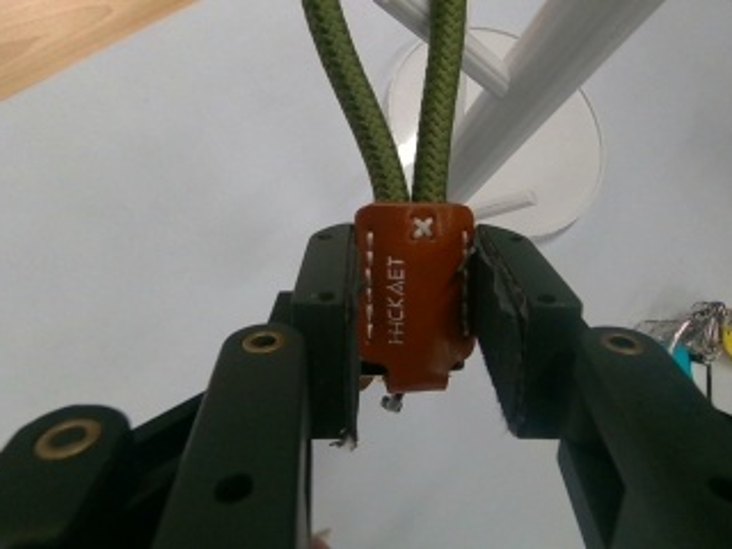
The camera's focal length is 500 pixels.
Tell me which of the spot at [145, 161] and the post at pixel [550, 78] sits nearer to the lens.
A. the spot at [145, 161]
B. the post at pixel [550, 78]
B
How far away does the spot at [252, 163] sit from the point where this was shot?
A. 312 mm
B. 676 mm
A
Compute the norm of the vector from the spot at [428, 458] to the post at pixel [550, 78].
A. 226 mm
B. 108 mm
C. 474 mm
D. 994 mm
A
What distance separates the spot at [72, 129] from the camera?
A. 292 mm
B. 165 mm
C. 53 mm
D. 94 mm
A
